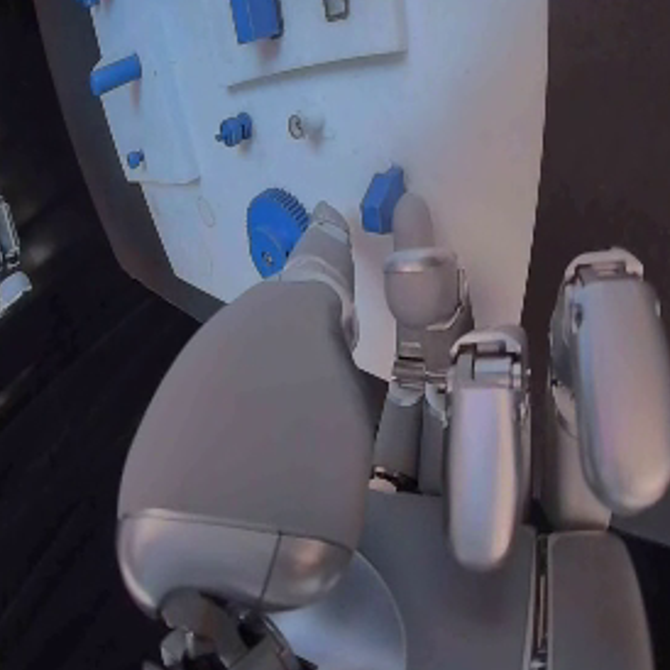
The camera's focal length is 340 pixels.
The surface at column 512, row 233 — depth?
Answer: 13 centimetres
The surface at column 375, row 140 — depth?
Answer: 14 centimetres
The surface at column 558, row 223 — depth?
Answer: 11 centimetres
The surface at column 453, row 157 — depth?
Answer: 12 centimetres
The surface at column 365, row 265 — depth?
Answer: 18 centimetres
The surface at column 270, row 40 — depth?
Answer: 13 centimetres
